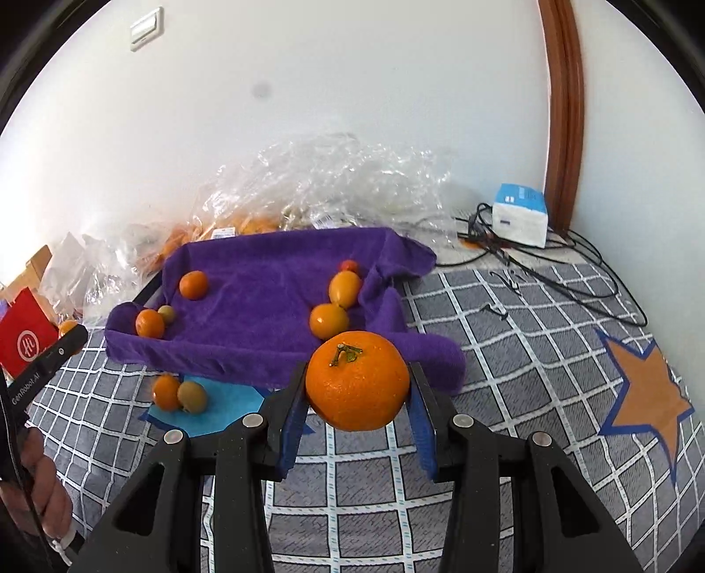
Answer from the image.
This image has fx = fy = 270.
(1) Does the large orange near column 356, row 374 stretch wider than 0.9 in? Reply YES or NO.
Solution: YES
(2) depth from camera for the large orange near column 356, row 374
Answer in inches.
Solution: 3.5 in from the camera.
